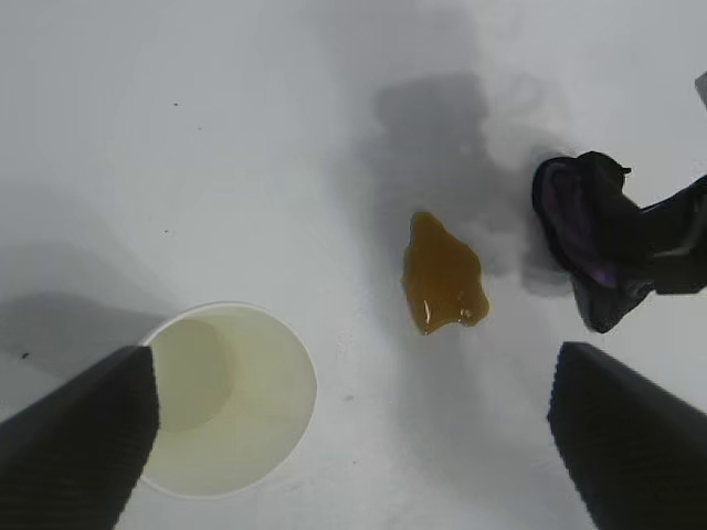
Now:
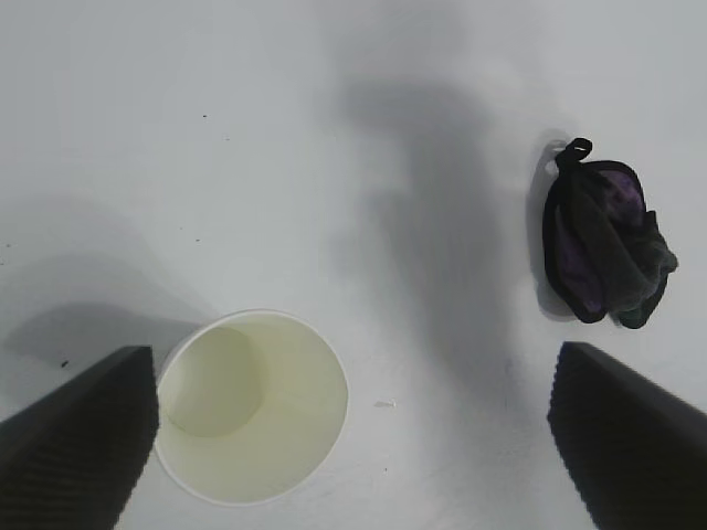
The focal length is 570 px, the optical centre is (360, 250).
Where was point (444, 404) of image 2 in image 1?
[414, 398]
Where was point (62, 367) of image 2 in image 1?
[23, 358]
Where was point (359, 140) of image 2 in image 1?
[332, 132]
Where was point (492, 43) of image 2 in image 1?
[467, 38]
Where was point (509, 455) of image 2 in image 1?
[478, 448]
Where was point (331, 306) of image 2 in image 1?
[302, 299]
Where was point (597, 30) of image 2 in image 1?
[570, 28]
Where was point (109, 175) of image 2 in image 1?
[74, 162]
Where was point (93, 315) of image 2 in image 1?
[55, 305]
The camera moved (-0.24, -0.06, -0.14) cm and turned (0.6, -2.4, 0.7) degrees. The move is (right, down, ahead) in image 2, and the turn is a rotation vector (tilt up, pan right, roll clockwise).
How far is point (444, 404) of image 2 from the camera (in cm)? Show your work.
Match in image 1: (414, 398)
Lens distortion: small
Corrected for the turn = (414, 398) rotated by (-0.6, 2.4, -0.7) degrees = (440, 404)
Parallax in x = 440 - 444 = -4 px, too small to triangulate
Depth ≈ 33.2 cm
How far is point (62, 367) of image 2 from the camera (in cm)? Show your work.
Match in image 1: (23, 358)
Lens distortion: small
Corrected for the turn = (23, 358) rotated by (-0.6, 2.4, -0.7) degrees = (55, 365)
Parallax in x = 55 - 62 = -7 px, too small to triangulate
Depth ≈ 24.5 cm
